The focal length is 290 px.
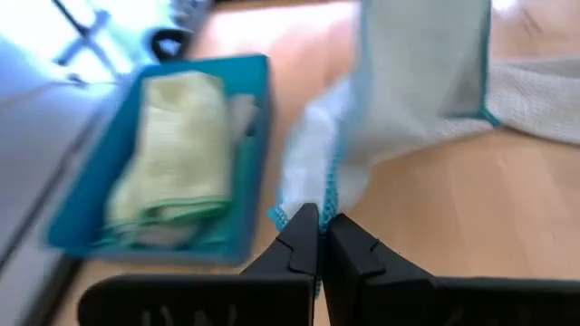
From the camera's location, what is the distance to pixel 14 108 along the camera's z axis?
2.054 meters

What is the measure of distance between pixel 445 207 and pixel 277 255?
273 millimetres

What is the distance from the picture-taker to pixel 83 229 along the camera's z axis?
0.287 metres

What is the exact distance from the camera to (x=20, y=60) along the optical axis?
2.431m

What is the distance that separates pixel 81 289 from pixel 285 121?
293 mm

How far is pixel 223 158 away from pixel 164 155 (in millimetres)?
60

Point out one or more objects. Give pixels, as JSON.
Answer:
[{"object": "pale blue towel", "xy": [288, 215]}]

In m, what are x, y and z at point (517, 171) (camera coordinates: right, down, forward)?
(0.230, 0.006, 0.298)

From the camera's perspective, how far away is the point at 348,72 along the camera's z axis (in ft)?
1.380

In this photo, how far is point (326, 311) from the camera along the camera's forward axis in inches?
9.97

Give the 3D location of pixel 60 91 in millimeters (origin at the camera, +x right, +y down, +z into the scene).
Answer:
(-1674, -541, 2090)

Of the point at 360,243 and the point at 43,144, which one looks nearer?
the point at 360,243

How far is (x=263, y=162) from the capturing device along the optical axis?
1.117ft

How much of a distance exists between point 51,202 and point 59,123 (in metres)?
0.647

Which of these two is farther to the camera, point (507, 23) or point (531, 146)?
point (507, 23)

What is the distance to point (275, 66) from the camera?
460 mm

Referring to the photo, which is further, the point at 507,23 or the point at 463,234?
the point at 507,23

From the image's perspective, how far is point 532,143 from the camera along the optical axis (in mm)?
313
